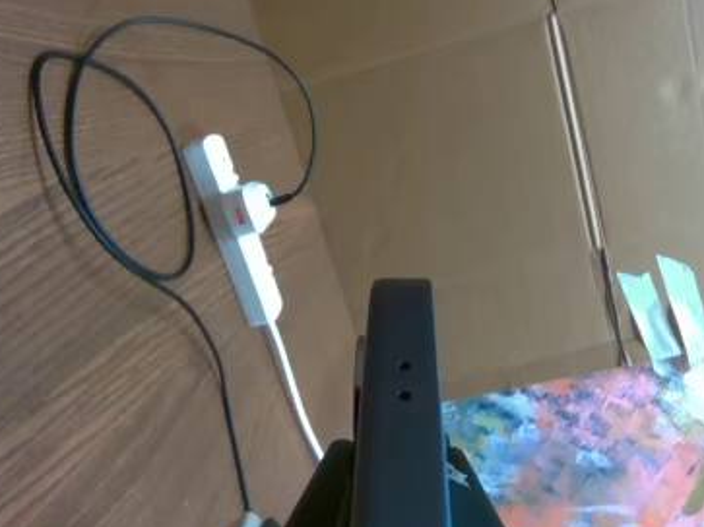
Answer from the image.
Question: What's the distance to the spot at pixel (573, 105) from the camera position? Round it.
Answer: The depth is 0.93 m.

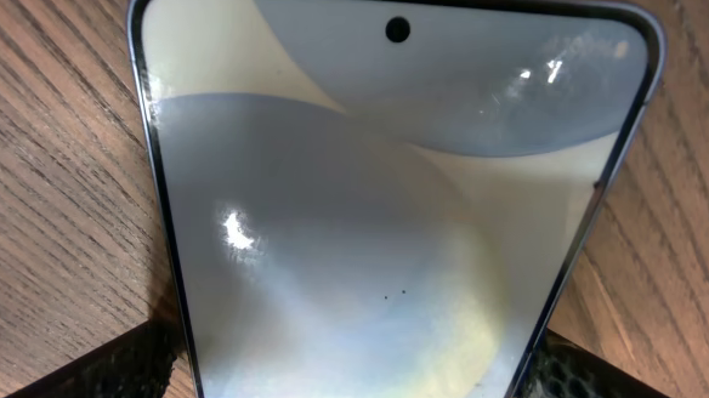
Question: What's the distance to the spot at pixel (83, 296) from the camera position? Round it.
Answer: The depth is 0.09 m.

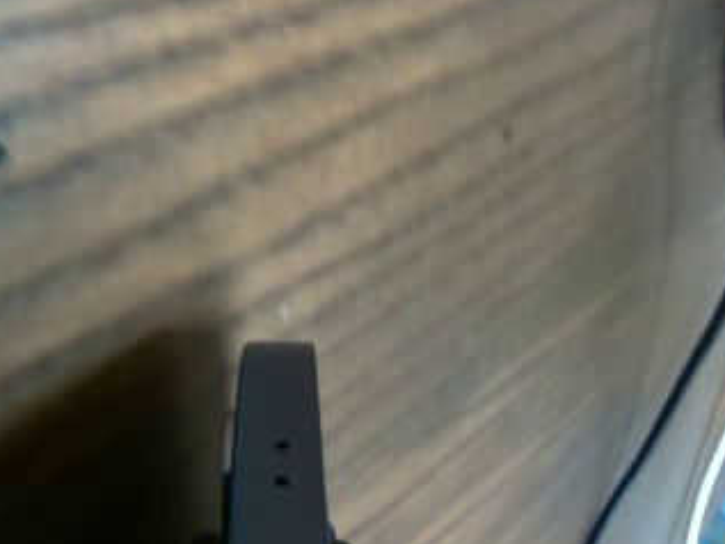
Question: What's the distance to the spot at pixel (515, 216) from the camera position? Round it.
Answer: The depth is 0.14 m.

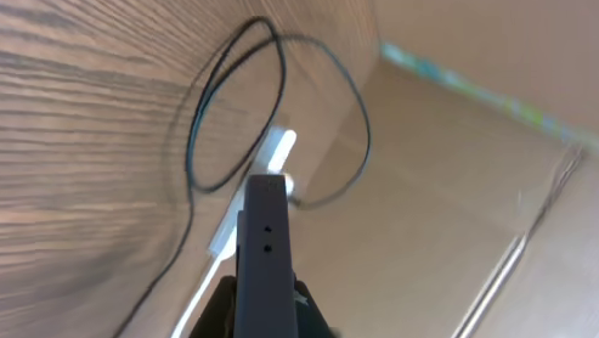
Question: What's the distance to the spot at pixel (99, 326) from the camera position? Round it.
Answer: The depth is 0.40 m.

